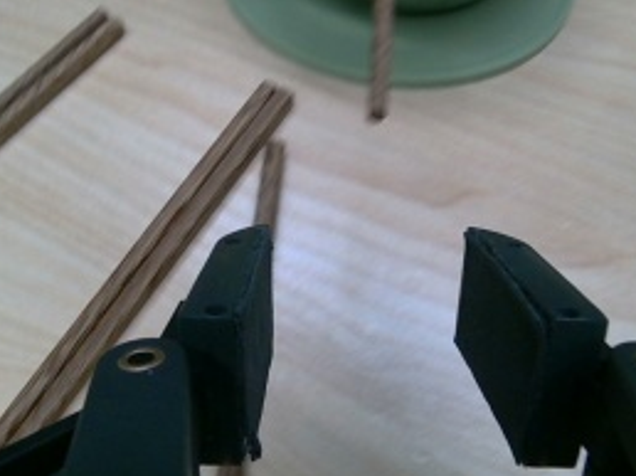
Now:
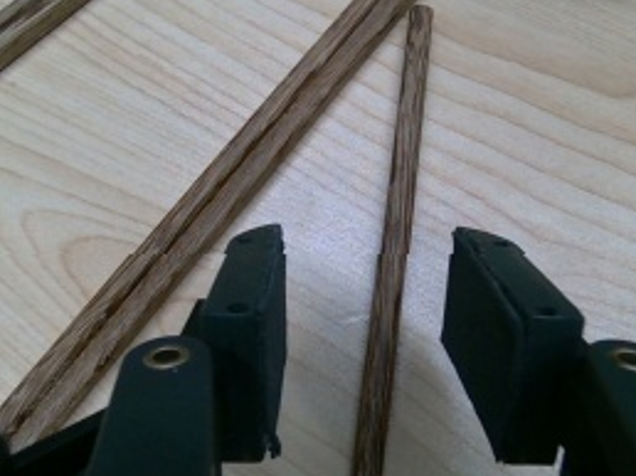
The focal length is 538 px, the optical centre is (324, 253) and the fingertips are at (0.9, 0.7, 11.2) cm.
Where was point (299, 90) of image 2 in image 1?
[169, 224]
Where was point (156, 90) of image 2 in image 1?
[52, 229]
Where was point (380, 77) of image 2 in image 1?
[240, 205]
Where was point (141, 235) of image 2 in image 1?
[36, 362]
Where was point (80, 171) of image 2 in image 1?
out of view
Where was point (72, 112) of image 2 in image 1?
out of view
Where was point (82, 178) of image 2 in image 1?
out of view
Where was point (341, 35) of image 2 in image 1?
[205, 172]
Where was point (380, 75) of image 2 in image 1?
[240, 204]
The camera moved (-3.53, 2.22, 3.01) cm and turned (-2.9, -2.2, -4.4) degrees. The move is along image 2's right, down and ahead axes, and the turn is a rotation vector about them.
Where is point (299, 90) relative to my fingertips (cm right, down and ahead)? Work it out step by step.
Same point in image 1: (169, 224)
Lens distortion: small
Corrected for the turn = (169, 224) rotated by (2.9, 2.2, 4.4) degrees = (194, 186)
Shift in x = 194 − 299 = -105 px
Pixels from centre = 194 − 324 = -130 px
Depth = (focal length × move right − pixels from centre × move ahead) ÷ shift = (538 × (-3.53) − (-130) × 3.01) ÷ (-105) = (-1899.14 − (-391.3)) ÷ (-105) = -1507.84 ÷ (-105) = 14.4 cm
Right of the camera = (x − centre x) × depth ÷ focal length = (299 − 324) × 14.4 ÷ 538 = -0.7 cm
Down from the camera = (y − centre y) × depth ÷ focal length = (90 − 253) × 14.4 ÷ 538 = -4.4 cm
From the fingertips = (right, down, depth) − fingertips = (-0.7, -4.4, 14.4) − (0.9, 0.7, 11.2) = (-1.6, -5.1, 3.2) cm
Would closing now pinch that exact spot? no
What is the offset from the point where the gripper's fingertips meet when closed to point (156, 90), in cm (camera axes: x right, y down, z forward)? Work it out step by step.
Same point in image 1: (52, 229)
Lens distortion: small
Corrected for the turn = (52, 229) rotated by (2.9, 2.2, 4.4) degrees = (80, 183)
Shift in y = 183 − 90 = 93 px
Pixels from centre = 183 − 253 = -70 px
Depth = (focal length × move down − pixels from centre × move ahead) ÷ shift = (538 × 2.22 − (-70) × 3.01) ÷ 93 = (1194.36 − (-210.7)) ÷ 93 = 1405.06 ÷ 93 = 15.1 cm
Right of the camera = (x − centre x) × depth ÷ focal length = (156 − 324) × 15.1 ÷ 538 = -4.7 cm
Down from the camera = (y − centre y) × depth ÷ focal length = (90 − 253) × 15.1 ÷ 538 = -4.6 cm
From the fingertips = (right, down, depth) − fingertips = (-4.7, -4.6, 15.1) − (0.9, 0.7, 11.2) = (-5.6, -5.3, 3.9) cm
Would closing now pinch that exact spot? no
